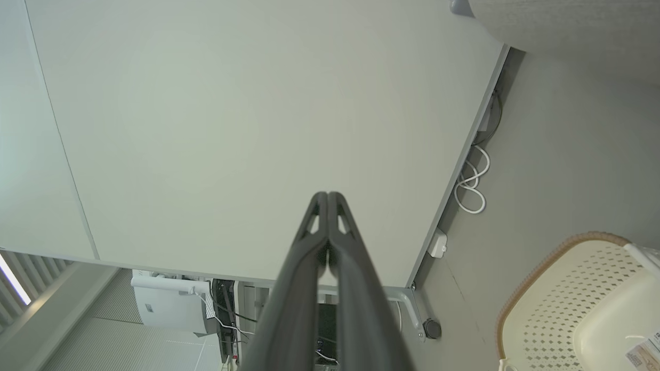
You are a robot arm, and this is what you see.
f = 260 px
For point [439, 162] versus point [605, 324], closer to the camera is point [605, 324].
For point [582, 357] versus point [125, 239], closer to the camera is point [582, 357].
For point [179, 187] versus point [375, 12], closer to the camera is point [375, 12].
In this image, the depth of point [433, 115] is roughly seventy-one centimetres.
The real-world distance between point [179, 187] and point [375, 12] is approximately seventy-two centimetres.
